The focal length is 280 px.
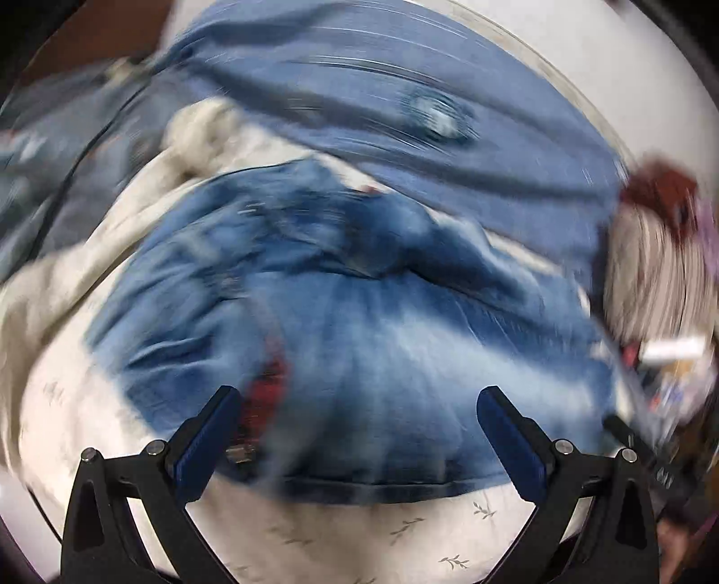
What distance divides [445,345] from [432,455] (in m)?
0.099

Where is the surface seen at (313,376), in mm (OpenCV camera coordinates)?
(-25, 39, 151)

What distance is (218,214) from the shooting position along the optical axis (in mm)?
185

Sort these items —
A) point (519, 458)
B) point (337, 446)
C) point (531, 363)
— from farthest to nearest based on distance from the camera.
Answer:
point (531, 363), point (337, 446), point (519, 458)

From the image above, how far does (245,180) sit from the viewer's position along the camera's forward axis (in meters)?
0.226

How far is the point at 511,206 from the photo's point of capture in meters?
0.461

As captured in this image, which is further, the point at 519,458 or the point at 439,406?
the point at 439,406

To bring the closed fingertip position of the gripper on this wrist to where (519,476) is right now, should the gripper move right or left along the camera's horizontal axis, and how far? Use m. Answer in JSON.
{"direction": "right", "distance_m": 0.052}

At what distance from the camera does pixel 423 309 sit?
0.242 meters

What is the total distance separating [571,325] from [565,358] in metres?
0.077

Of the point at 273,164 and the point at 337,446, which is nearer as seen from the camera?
the point at 337,446

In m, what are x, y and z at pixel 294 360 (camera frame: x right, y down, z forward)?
(-0.035, 0.029, 0.149)

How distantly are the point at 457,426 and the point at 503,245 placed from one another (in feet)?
1.286

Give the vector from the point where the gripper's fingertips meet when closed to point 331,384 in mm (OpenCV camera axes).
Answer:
(-15, 10, 26)

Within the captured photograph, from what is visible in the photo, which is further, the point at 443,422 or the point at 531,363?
the point at 531,363

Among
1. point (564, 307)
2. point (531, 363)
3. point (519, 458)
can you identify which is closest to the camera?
point (519, 458)

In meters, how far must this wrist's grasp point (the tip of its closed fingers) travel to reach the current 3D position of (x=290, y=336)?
0.051

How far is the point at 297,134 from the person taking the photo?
0.382 m

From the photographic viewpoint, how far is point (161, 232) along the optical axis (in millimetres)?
144

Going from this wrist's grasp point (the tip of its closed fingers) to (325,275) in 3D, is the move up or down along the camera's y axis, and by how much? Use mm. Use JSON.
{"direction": "up", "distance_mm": 63}

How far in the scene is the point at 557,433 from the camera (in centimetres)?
20.6

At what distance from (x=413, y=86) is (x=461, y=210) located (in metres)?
0.253

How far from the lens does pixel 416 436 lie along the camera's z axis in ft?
0.529

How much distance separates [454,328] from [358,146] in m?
0.330

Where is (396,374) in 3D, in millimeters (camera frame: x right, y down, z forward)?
(26, 46, 186)

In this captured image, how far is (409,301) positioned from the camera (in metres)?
0.242

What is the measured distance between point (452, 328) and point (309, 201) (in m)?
0.173
